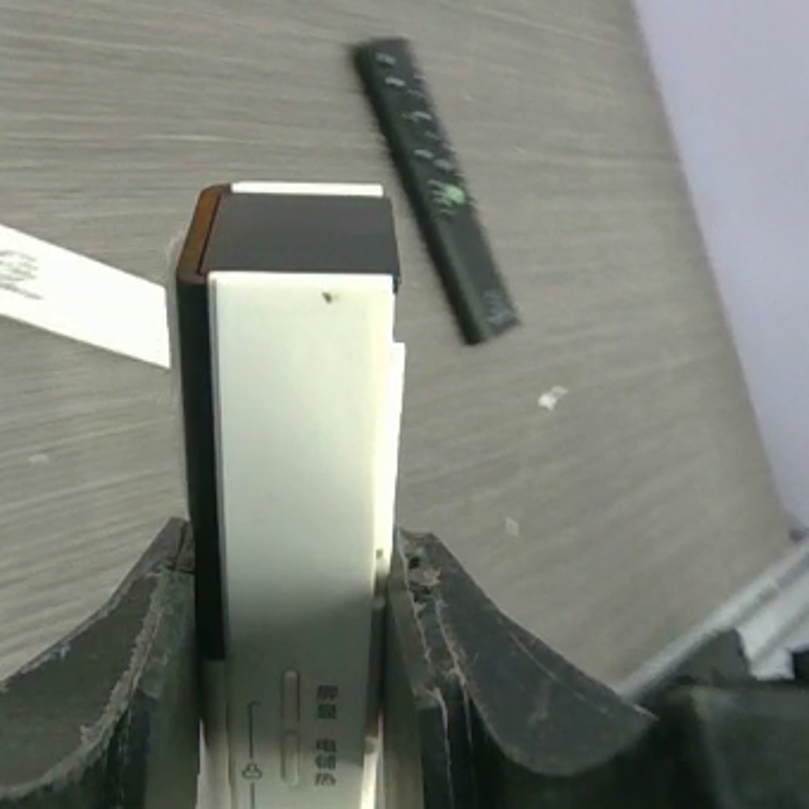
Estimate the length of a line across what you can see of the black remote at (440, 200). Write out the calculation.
True size ≈ 15.0 cm
Edges: (376, 40), (495, 337)
Size in the image = √((495 - 376)² + (337 - 40)²) = 320 px
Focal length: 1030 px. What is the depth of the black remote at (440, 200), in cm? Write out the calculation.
Depth = focal length · true size / size in the image = 1030 · 15.0 / 320 = 48.3 cm
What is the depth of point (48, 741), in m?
0.072
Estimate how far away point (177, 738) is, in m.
0.095
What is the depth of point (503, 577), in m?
0.477
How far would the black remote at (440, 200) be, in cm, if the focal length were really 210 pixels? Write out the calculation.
Depth = focal length · true size / size in the image = 210 · 15.0 / 320 = 9.8 cm
